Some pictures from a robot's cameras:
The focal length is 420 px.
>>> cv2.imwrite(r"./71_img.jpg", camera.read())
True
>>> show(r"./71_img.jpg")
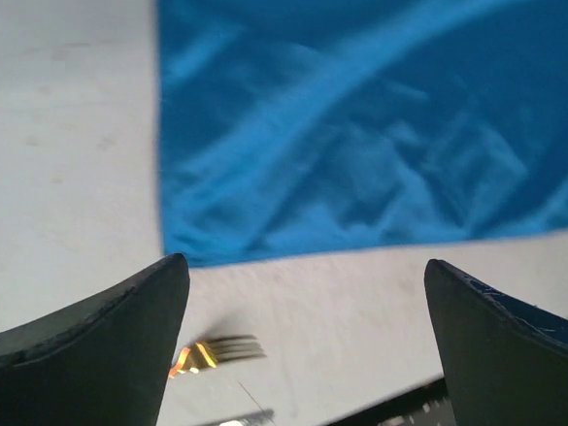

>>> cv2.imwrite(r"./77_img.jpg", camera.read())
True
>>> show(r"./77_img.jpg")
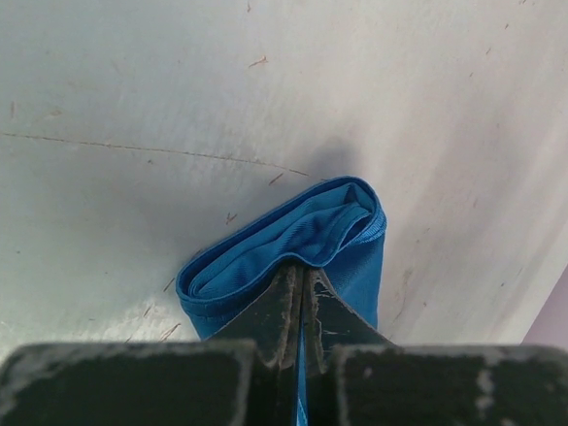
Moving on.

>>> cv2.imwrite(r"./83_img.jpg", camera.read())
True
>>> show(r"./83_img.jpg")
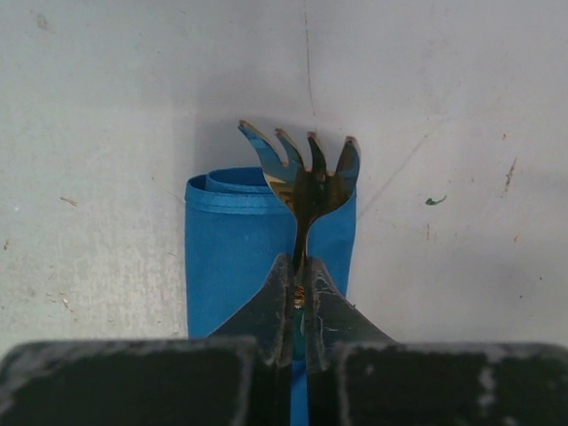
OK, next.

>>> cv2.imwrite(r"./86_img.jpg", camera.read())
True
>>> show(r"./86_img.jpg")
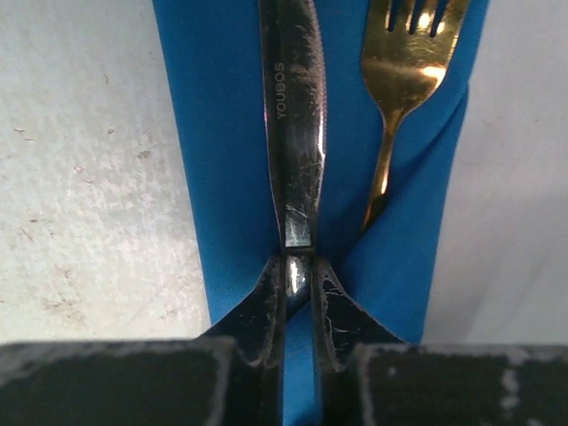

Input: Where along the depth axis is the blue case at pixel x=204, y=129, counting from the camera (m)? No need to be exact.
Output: 0.13 m
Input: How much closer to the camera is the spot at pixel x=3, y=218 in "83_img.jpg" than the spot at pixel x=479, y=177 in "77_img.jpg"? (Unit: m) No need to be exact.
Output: 0.05 m
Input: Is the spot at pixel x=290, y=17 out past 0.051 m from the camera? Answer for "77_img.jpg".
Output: Yes
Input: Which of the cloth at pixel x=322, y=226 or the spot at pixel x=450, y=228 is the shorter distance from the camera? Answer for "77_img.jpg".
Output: The cloth at pixel x=322, y=226
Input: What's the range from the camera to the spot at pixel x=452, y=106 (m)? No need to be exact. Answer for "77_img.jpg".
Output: 0.19 m
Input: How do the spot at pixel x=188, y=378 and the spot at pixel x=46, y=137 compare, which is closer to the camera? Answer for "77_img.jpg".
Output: The spot at pixel x=188, y=378
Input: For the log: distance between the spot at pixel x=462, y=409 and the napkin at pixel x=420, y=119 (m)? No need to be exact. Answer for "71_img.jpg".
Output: 0.22 m
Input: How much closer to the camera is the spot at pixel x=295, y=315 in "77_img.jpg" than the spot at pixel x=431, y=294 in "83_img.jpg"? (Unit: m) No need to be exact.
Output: 0.16 m
